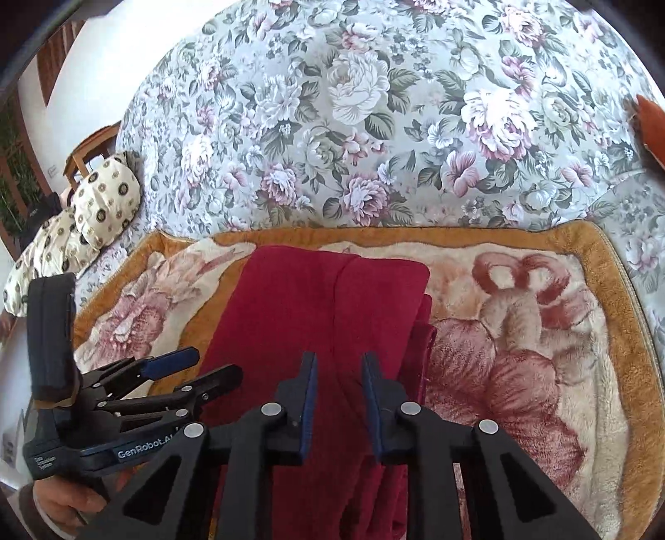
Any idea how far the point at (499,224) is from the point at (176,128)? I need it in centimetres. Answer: 71.9
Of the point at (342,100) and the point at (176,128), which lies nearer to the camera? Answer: point at (342,100)
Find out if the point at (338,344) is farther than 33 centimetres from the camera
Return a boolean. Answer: false
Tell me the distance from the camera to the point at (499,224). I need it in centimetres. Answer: 31.8
